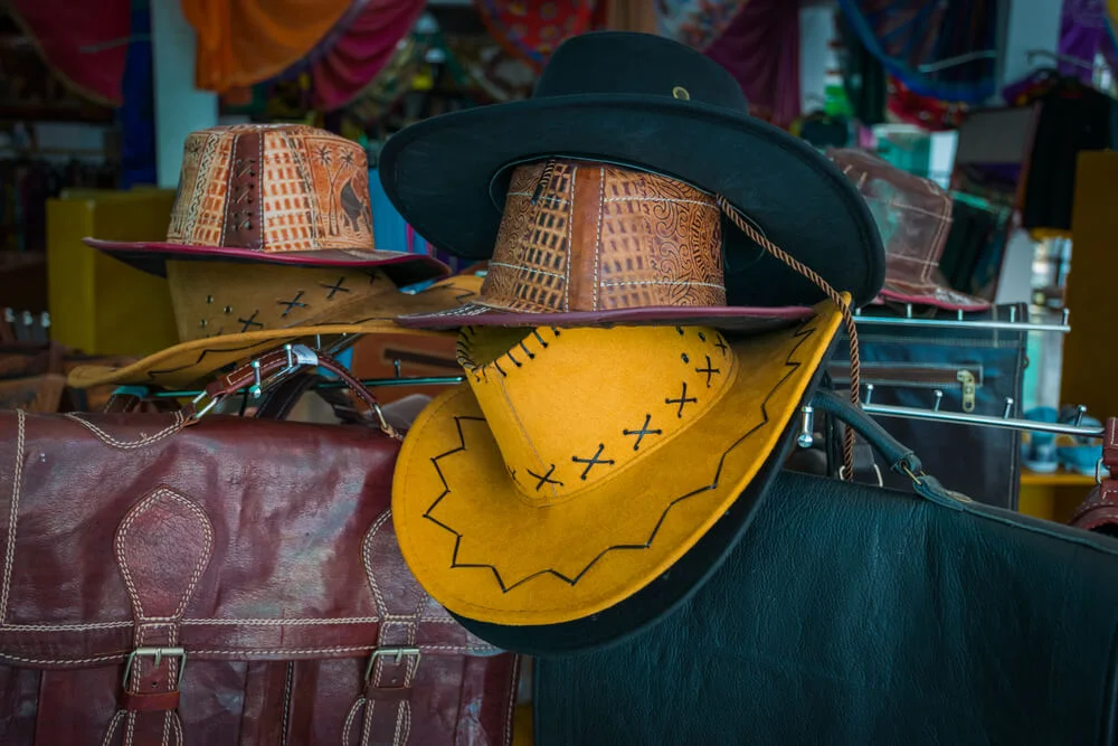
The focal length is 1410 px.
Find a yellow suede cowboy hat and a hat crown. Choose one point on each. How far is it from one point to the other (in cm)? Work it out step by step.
Yellow suede cowboy hat: pixel (590, 458), depth ~ 100.4 cm
Hat crown: pixel (590, 398), depth ~ 99.0 cm
Gap across the image ~ 4.2 cm
Depth gap = 100.4 - 99.0 = 1.4 cm
Distance = sqrt(gap across the image**2 + depth gap**2) = sqrt(4.2**2 + 1.4**2) = 4.4 cm
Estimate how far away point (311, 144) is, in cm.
129.8
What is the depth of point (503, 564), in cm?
100.1
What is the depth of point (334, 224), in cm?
132.0
